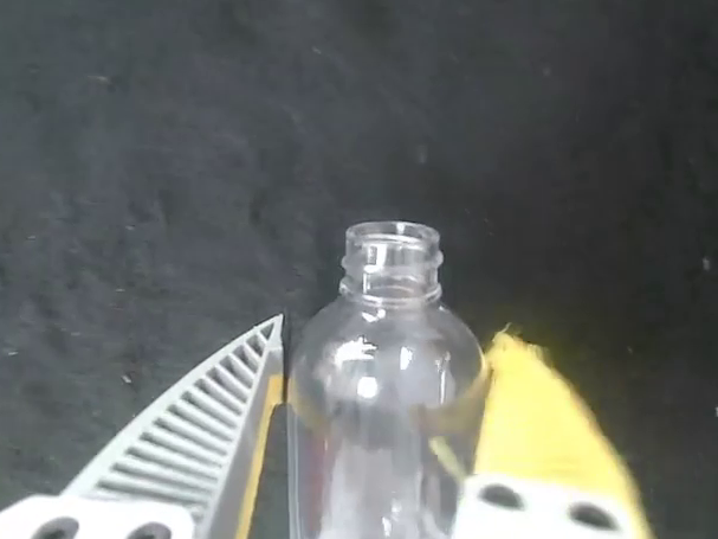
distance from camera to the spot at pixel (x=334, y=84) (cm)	13
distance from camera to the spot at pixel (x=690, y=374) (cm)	14
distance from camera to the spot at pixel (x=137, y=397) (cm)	16
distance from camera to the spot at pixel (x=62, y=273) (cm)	16
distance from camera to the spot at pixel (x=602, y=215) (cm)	13
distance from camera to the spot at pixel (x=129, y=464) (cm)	9
